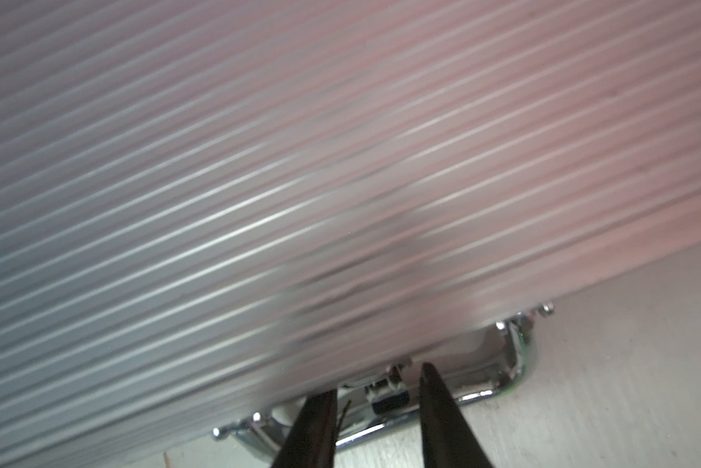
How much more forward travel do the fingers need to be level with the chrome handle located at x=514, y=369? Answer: 0.8 inches
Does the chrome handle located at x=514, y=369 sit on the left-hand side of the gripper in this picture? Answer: no
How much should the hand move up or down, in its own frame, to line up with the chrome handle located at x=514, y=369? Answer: 0.8 inches down
